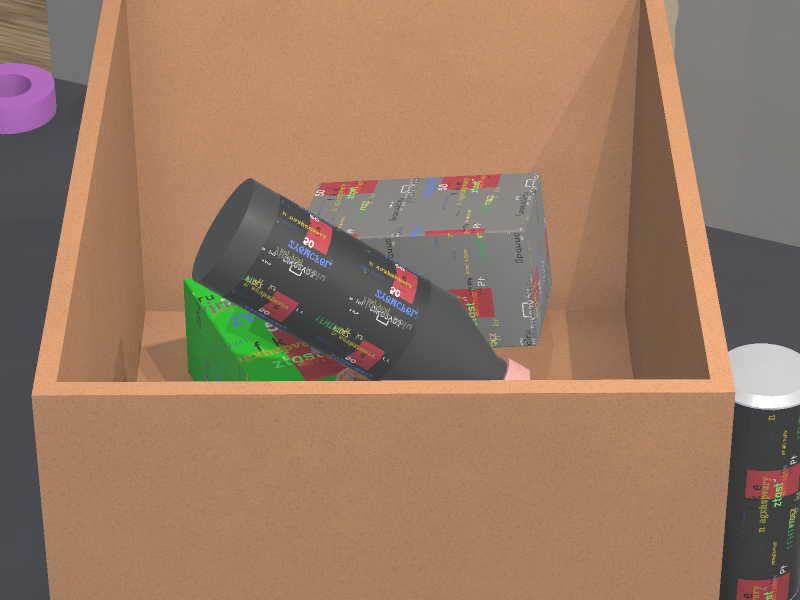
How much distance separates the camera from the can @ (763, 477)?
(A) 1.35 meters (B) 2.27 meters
A
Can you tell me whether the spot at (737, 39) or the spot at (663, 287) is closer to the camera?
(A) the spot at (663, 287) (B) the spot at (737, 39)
A
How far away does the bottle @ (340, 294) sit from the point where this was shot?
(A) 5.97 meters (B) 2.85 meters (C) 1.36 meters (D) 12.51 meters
C
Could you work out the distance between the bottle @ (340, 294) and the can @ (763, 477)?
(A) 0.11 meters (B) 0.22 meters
B
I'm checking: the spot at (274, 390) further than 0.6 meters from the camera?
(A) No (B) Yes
B
